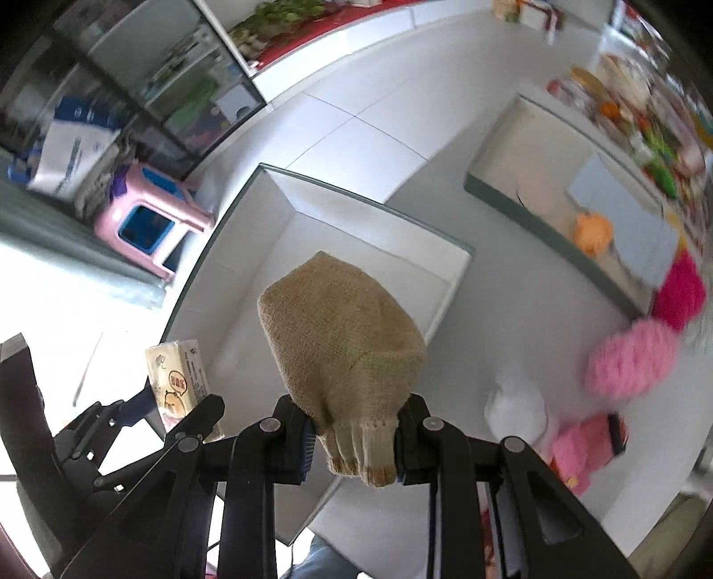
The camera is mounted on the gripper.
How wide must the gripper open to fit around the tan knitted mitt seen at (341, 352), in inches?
It's about 1.8 inches across.
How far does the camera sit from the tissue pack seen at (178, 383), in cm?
That's 13.9 centimetres.
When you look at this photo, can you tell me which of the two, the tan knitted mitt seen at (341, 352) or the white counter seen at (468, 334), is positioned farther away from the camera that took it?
The white counter, I'd say.
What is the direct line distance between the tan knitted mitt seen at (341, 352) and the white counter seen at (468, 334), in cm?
Somewhere around 19.6 centimetres.
